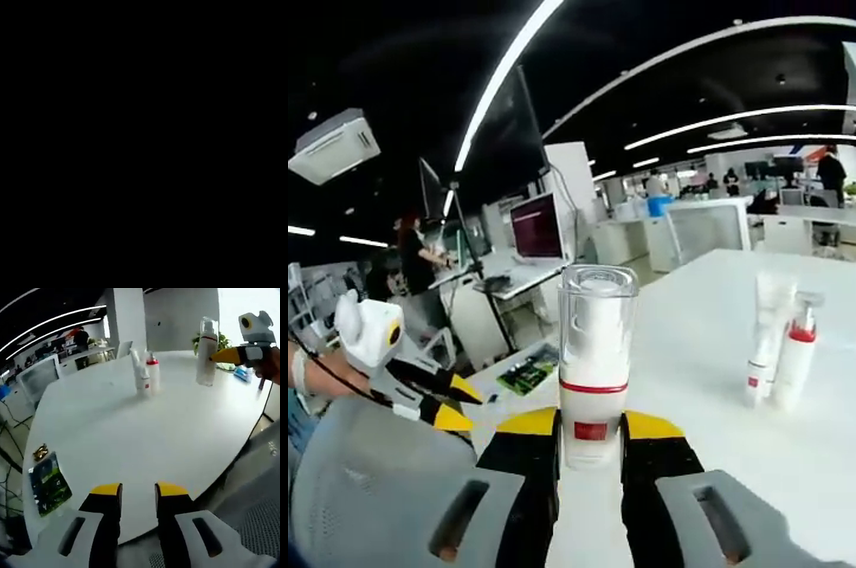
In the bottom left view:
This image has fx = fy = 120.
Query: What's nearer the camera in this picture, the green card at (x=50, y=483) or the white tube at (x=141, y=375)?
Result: The green card.
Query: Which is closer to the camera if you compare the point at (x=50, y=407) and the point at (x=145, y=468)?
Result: I'd say the point at (x=145, y=468).
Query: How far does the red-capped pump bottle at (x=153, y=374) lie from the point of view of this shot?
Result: The depth is 410mm.
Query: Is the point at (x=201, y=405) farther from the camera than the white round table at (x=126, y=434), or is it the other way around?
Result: The point at (x=201, y=405) sits farther back.
